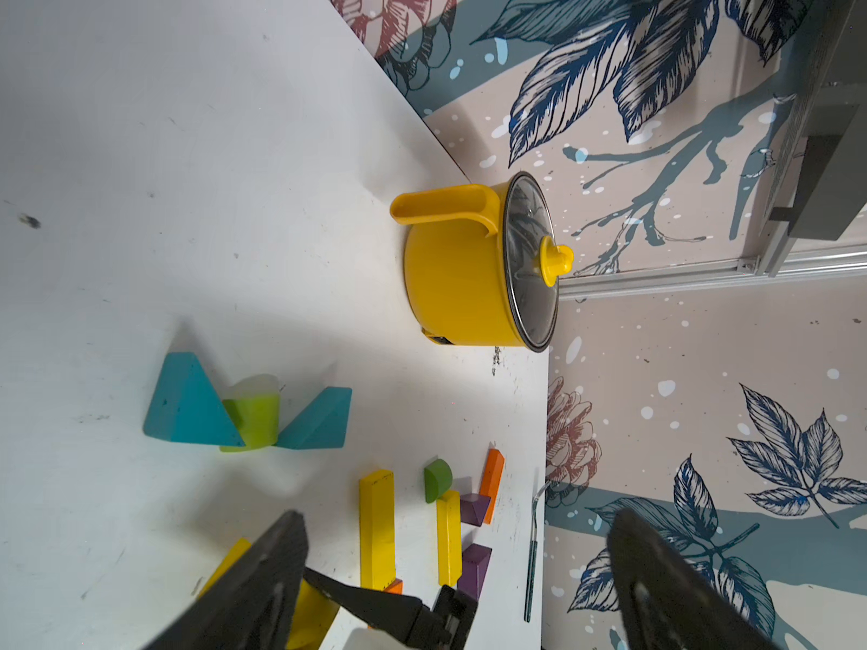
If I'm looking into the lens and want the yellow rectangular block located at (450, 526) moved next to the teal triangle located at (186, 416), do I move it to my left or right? right
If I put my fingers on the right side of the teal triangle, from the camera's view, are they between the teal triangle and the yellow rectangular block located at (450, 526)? yes
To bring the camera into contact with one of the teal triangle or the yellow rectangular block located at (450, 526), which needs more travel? the yellow rectangular block
